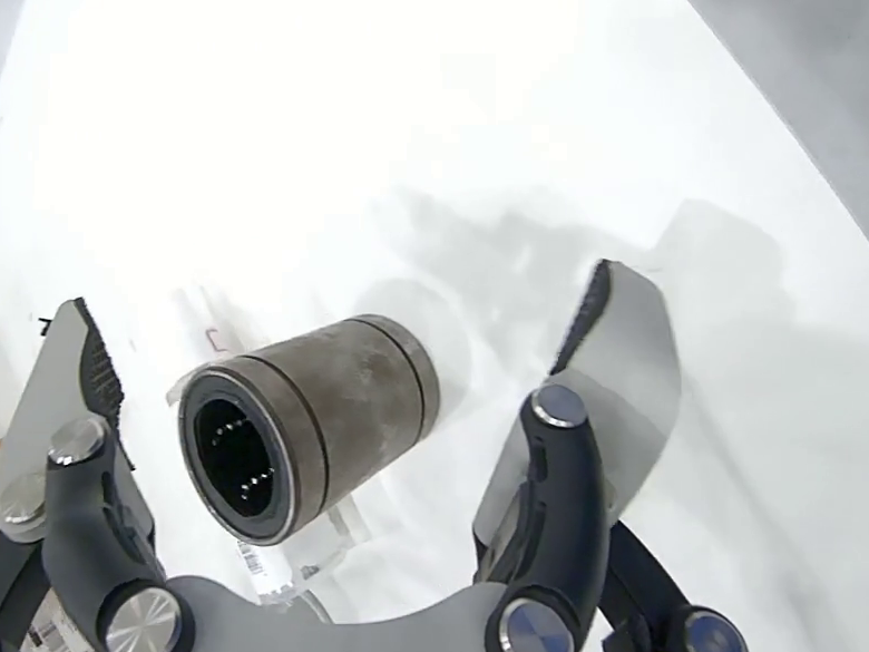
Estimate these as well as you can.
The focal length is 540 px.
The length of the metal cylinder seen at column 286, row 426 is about 8.1 cm.
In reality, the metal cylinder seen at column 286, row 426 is 4.9 cm wide.
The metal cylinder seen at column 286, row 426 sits 13.8 cm from the camera.
